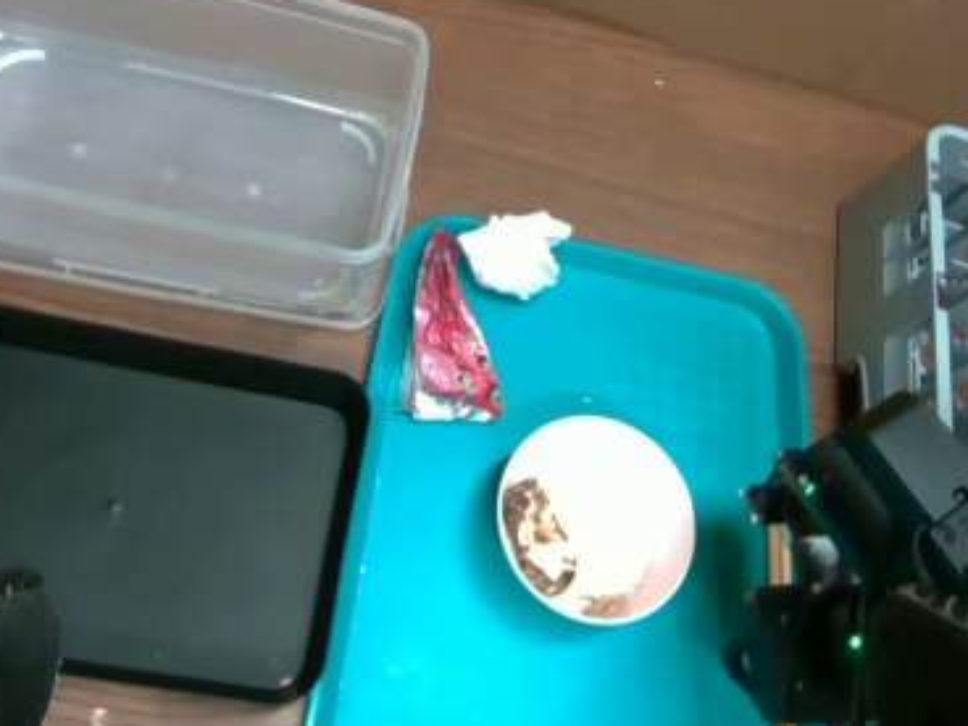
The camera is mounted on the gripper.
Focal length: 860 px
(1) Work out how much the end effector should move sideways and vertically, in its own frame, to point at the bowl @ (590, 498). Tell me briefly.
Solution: Shift 7.5 cm to the right and 26.2 cm down.
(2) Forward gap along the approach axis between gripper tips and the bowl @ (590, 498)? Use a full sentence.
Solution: The fingertips would draw even with the bowl @ (590, 498) after a forward move of 35.3 cm.
